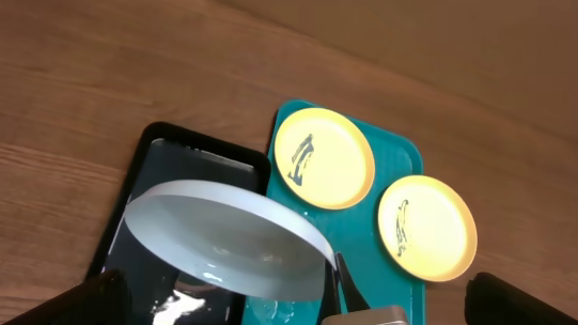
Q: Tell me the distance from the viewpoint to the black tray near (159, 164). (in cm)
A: Approximately 50 centimeters
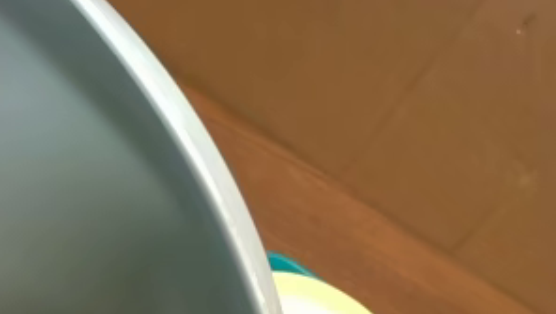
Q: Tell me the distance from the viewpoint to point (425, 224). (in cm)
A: Approximately 64 centimeters
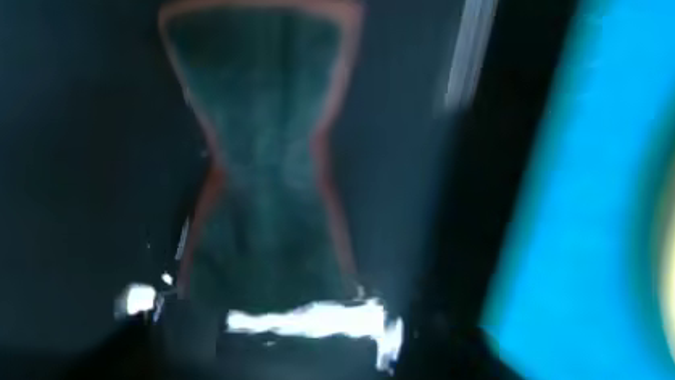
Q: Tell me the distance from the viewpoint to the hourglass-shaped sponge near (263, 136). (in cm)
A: Approximately 15 centimeters
